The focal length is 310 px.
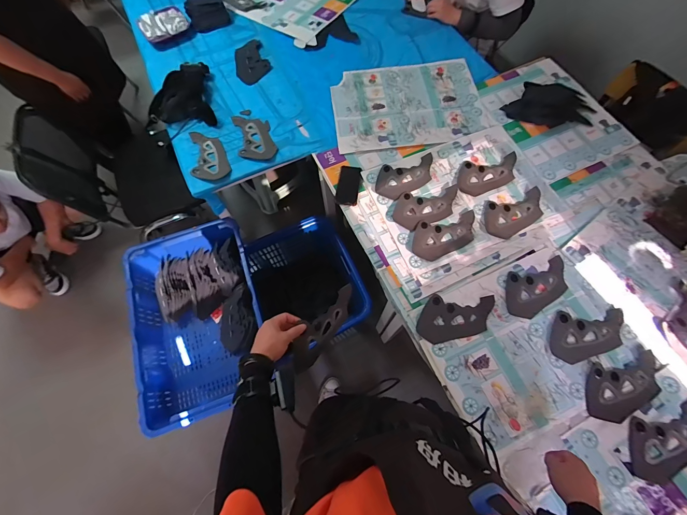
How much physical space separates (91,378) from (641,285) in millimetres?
2547

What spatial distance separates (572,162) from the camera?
1113mm

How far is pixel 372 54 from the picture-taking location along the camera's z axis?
1299 millimetres

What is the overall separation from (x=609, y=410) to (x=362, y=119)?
44.98 inches

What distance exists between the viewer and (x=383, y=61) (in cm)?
128.9

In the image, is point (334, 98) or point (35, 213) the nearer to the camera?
point (334, 98)

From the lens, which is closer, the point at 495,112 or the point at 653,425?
the point at 653,425

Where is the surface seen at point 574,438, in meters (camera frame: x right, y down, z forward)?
(0.573, 0.449, 0.776)

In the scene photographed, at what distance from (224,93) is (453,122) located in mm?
881

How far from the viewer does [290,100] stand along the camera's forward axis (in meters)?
1.181

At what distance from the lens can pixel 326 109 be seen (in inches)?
45.86

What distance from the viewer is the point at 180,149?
1.084 m

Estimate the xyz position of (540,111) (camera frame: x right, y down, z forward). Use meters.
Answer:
(0.735, -0.546, 1.169)

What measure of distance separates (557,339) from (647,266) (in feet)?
1.412

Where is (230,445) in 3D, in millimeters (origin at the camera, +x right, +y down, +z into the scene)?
(-173, 289, 480)

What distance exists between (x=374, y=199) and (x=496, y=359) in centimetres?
58.2

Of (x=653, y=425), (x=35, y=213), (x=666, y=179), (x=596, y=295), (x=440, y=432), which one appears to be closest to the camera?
(x=440, y=432)

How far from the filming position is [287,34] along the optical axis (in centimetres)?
134.3

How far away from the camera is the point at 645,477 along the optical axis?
29.44 inches

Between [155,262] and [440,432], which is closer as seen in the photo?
[440,432]

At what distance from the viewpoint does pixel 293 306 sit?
1.758 meters

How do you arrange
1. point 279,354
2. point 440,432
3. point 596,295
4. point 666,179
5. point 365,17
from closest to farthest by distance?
point 440,432 < point 279,354 < point 596,295 < point 666,179 < point 365,17

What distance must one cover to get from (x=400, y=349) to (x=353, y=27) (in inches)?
59.15
